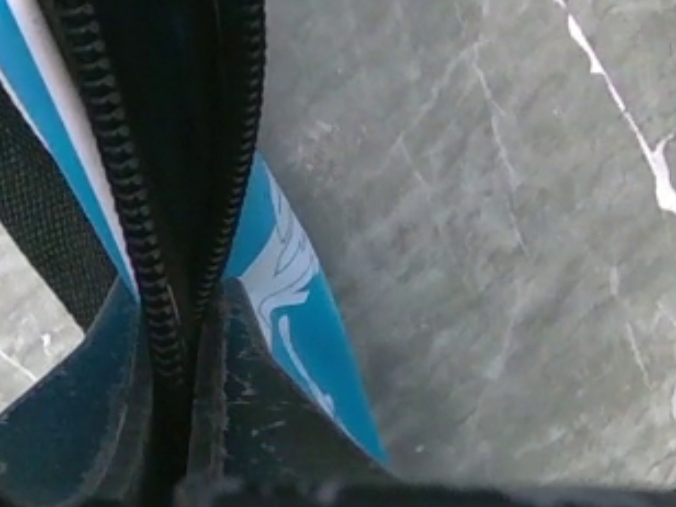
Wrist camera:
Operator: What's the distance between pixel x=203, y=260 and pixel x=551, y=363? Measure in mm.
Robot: My estimate is 265 mm.
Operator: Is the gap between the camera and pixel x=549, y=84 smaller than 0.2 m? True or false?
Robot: false
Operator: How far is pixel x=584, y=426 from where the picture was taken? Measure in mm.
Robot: The depth is 374 mm.
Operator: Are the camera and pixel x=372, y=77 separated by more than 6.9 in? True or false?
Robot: true
